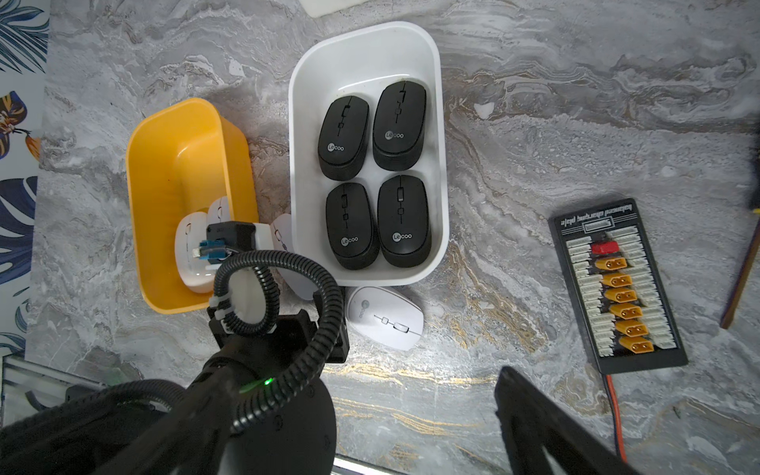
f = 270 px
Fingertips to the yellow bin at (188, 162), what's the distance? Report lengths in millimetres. 446 mm.
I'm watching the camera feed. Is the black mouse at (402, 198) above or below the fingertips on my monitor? Above.
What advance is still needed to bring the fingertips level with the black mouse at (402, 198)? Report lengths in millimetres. 216 mm.
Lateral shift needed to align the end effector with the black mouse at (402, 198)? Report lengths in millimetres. Right 35 mm.
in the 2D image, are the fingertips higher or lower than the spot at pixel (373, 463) Higher.
